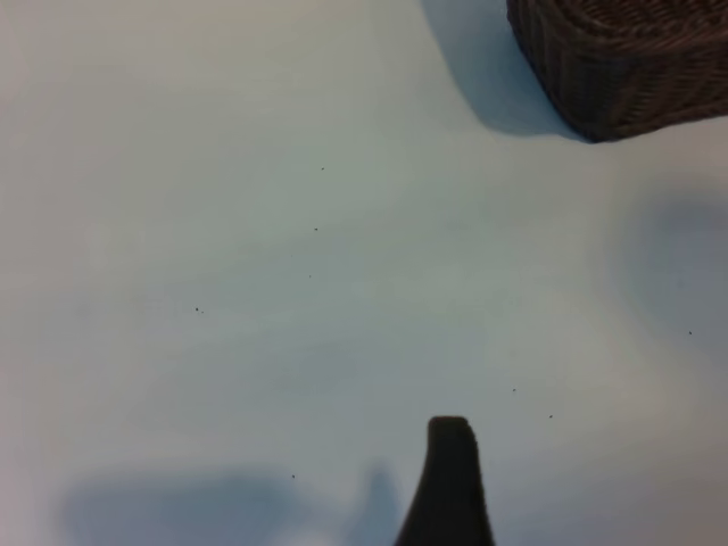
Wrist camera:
The surface at x=190, y=522 sits 0.22 m from the camera.
The surface at x=63, y=220 sits 0.30 m from the camera.
The surface at x=356, y=493 sits 0.23 m from the camera.
The surface at x=447, y=133 sits 0.31 m from the camera.
The surface at x=696, y=429 sits 0.23 m from the camera.
The surface at x=435, y=316 sits 0.26 m from the camera.
